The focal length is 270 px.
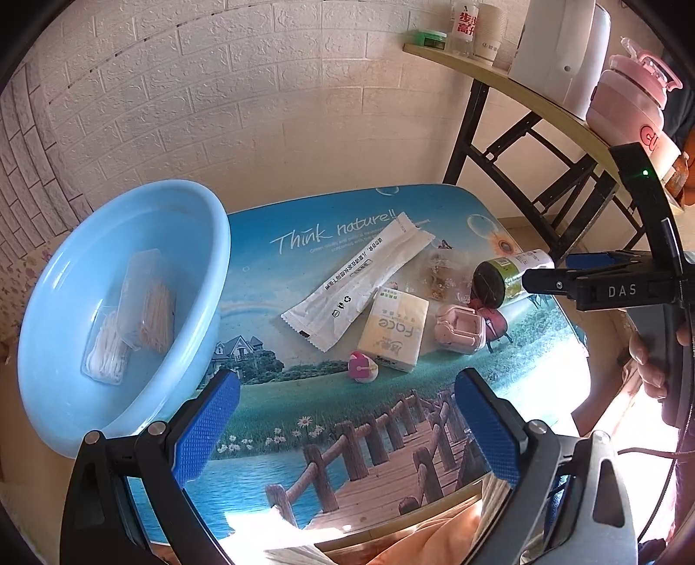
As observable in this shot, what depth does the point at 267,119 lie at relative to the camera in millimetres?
503

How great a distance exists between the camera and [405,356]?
0.195m

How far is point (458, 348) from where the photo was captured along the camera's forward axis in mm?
206

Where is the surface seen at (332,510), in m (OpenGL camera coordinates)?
(-0.010, -0.155, -0.146)

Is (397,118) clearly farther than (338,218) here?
Yes

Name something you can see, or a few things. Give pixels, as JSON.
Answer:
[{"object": "basin", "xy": [57, 278]}]

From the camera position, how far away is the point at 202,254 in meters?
0.218

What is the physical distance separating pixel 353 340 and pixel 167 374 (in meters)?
0.152

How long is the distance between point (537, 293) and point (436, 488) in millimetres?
166

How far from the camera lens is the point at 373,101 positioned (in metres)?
0.530

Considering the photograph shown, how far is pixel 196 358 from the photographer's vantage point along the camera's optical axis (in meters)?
0.152

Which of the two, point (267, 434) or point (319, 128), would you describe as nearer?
point (267, 434)

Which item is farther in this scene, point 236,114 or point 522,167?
point 522,167

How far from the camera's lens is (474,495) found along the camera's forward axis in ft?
0.488

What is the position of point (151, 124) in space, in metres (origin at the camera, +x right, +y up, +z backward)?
(-0.444, 0.386, -0.390)

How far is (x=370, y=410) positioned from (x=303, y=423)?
0.171 feet

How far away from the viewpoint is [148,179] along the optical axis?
1.632 feet

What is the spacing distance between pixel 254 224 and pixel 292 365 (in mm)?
182
